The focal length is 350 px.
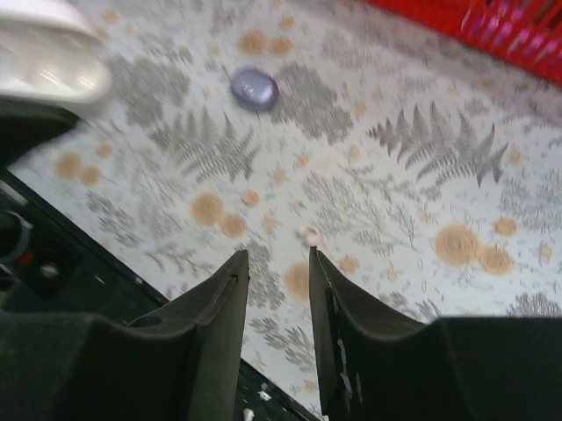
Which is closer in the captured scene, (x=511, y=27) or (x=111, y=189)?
(x=511, y=27)

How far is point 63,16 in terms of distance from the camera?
123 millimetres

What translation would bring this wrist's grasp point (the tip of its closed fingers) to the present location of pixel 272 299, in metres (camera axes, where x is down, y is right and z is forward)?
(0.077, -0.008, 0.241)

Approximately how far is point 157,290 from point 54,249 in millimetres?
154

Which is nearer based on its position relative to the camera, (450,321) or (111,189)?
(450,321)

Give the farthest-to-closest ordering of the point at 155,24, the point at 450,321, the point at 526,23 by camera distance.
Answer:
the point at 155,24 → the point at 526,23 → the point at 450,321

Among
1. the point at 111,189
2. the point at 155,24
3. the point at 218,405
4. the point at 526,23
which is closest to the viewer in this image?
the point at 218,405

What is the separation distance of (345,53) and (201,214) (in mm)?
277

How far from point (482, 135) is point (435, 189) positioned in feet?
0.279

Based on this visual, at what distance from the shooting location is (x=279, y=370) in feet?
1.223

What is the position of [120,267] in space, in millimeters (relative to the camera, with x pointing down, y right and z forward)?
(66, -201, 429)

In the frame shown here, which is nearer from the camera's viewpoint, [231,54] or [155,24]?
[231,54]

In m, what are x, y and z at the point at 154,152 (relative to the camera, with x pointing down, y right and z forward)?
(-0.082, -0.167, 0.455)

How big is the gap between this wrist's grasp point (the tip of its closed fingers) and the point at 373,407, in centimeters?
9.4

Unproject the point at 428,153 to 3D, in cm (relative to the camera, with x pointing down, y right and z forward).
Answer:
(-7.1, 17.1, 39.9)

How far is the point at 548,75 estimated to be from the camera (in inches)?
15.15

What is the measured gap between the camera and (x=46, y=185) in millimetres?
470

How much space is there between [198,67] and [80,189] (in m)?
0.229

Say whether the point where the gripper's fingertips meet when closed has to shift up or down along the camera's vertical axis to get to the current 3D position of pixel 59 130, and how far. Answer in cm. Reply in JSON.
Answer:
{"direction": "up", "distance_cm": 5.5}

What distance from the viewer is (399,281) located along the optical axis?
1.226ft

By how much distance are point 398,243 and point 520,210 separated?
0.135 m

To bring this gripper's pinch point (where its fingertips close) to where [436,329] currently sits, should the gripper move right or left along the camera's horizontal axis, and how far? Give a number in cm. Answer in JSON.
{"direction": "right", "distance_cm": 1.8}

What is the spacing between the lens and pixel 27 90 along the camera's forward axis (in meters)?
0.133

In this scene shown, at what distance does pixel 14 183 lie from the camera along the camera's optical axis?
479 millimetres

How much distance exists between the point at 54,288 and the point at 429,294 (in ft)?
1.484

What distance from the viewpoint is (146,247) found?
42.7 cm

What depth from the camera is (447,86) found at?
41.3cm
